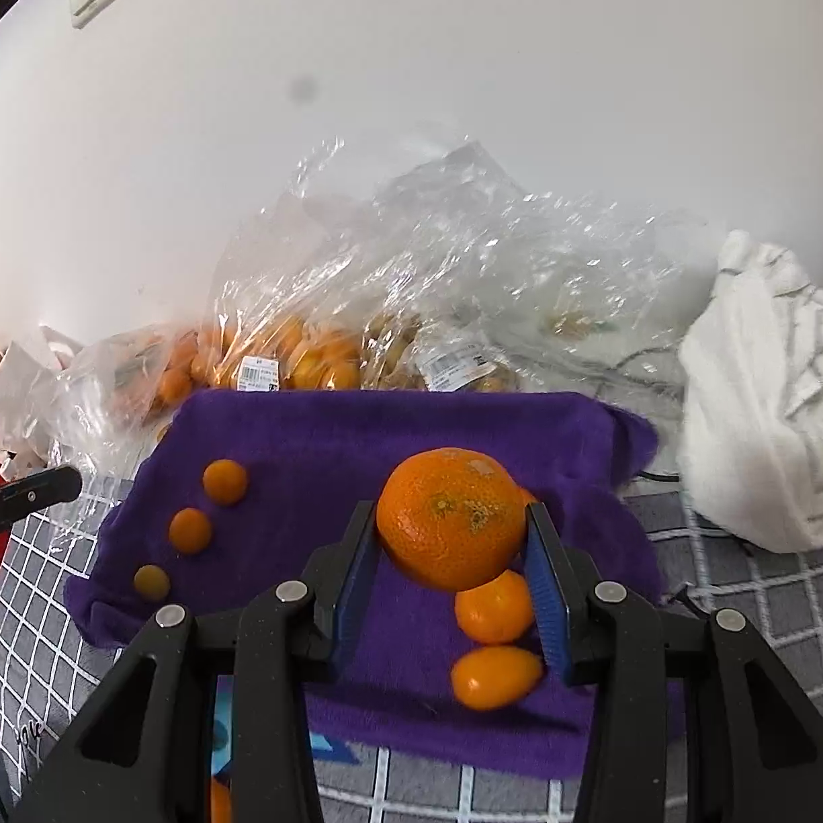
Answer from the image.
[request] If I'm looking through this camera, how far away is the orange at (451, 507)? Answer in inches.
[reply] 4.0 inches
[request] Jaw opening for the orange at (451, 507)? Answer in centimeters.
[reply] 4.0 centimeters
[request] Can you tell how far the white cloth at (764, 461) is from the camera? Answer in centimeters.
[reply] 17.4 centimeters
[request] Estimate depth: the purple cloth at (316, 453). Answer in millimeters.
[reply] 297 millimeters
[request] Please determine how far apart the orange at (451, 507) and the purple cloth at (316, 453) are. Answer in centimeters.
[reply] 21.9 centimeters
